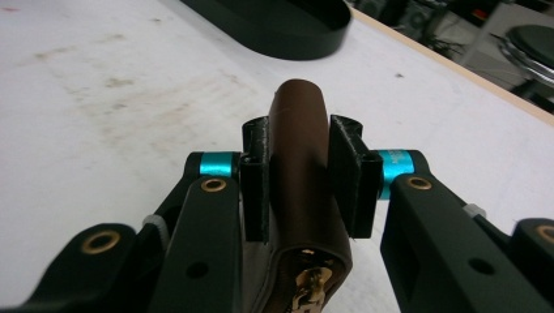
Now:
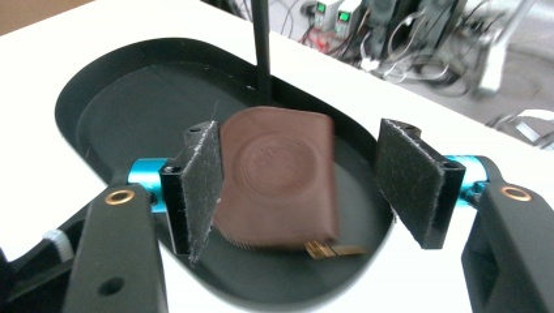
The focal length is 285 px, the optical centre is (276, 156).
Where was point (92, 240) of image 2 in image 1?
on the gripper
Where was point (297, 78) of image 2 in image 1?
out of view
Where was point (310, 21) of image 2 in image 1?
hidden
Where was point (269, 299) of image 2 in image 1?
[276, 54]
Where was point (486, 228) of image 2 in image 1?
on the gripper
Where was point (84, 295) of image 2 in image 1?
on the gripper
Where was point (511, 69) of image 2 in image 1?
hidden
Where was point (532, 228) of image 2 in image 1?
on the gripper
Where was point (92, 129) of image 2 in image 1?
out of view
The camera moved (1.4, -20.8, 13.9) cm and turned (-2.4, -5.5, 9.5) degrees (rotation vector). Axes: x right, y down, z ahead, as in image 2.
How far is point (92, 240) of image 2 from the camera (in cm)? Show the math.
Match in image 1: it moves with the camera, so can't triangulate
Estimated depth ≈ 5.7 cm
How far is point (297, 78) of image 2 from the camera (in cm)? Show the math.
Match in image 1: out of view, so can't triangulate
Estimated depth ≈ 32.0 cm
